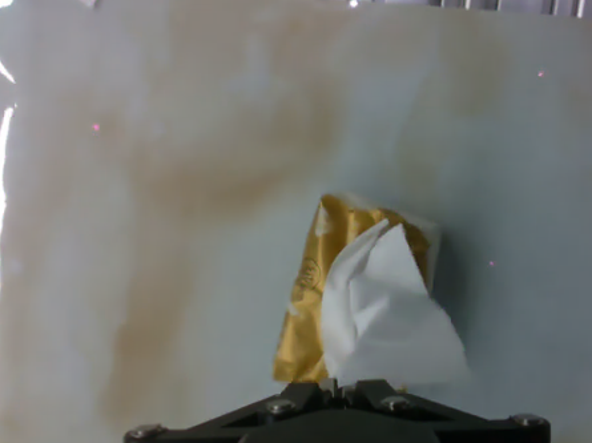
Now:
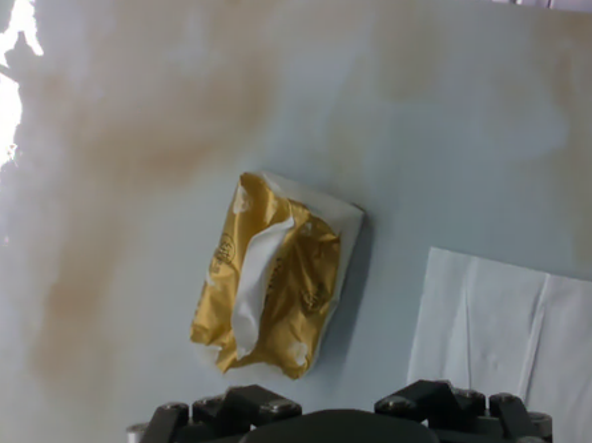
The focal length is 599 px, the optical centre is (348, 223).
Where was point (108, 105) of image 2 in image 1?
[167, 140]
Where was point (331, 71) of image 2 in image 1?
[398, 92]
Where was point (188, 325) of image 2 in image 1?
[270, 362]
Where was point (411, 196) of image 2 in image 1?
[484, 211]
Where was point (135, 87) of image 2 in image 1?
[195, 119]
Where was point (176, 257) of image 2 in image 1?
[249, 290]
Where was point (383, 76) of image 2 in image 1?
[450, 94]
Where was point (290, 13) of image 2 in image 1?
[353, 36]
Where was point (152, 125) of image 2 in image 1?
[215, 158]
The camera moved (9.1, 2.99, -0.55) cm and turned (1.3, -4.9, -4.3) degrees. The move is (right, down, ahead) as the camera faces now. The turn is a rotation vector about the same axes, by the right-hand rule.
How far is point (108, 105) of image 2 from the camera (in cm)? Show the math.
Same point in image 1: (167, 140)
Lens distortion: small
Corrected for the turn = (167, 140) rotated by (-1.3, 4.9, 4.3) degrees = (228, 144)
Shift in x = 228 - 108 = 120 px
Pixels from centre = 228 - 348 = -120 px
Depth = (focal length * move right - pixels from centre * move ahead) / shift = (599 * 9.1 - (-120) * (-0.55)) / 120 = (5450.9 - 66) / 120 = 5384.9 / 120 = 44.9 cm
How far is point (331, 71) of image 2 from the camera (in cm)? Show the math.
Same point in image 1: (398, 92)
Lens distortion: small
Corrected for the turn = (398, 92) rotated by (-1.3, 4.9, 4.3) degrees = (459, 111)
Shift in x = 459 - 331 = 128 px
Pixels from centre = 459 - 348 = 111 px
Depth = (focal length * move right - pixels from centre * move ahead) / shift = (599 * 9.1 - 111 * (-0.55)) / 128 = (5450.9 - (-61.05)) / 128 = 5511.95 / 128 = 43.1 cm
